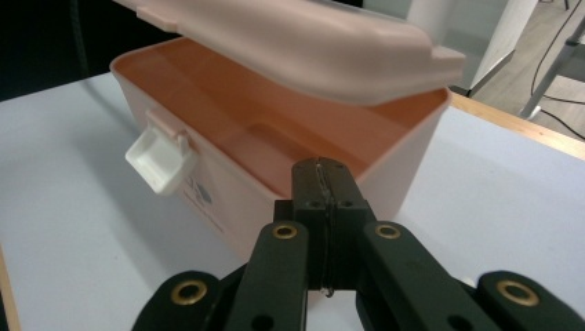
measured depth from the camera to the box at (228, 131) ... 360 mm
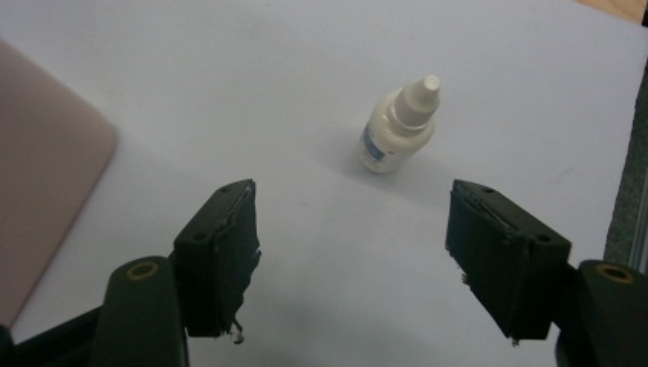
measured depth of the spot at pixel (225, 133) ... 203 mm
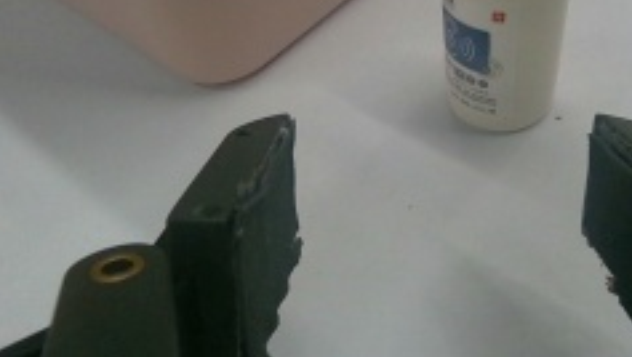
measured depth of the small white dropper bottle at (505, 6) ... 122 mm
